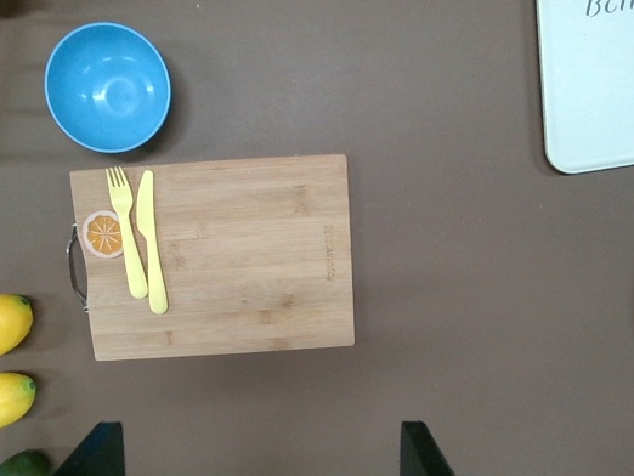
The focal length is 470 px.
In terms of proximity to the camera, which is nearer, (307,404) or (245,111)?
(245,111)

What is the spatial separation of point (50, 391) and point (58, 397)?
0.01m

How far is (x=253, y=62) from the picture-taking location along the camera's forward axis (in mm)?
553

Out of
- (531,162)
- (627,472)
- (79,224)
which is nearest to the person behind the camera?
(79,224)

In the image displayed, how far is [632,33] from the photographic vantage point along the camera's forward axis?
1.898 feet

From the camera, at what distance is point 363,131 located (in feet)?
1.88

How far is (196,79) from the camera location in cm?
55.1

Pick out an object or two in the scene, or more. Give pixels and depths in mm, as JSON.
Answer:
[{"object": "yellow plastic fork", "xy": [125, 228], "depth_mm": 546}, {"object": "smooth blue bowl", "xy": [108, 86], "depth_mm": 531}, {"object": "wooden cutting board", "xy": [242, 255], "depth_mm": 566}, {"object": "round dark green fruit", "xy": [20, 471], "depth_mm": 550}]

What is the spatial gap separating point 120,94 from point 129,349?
1.007 ft

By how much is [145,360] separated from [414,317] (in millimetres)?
349

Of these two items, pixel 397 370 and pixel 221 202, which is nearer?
pixel 221 202

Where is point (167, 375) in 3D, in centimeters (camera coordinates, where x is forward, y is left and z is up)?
(59.1, 19.4, -17.8)

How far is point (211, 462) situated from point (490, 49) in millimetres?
626

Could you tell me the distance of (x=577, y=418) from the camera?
0.64 metres

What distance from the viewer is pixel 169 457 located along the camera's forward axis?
605mm

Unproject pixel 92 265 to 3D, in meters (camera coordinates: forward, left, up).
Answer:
(0.554, 0.272, -0.033)

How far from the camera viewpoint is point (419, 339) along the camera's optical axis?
23.95 inches

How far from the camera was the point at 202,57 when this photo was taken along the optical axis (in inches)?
21.60
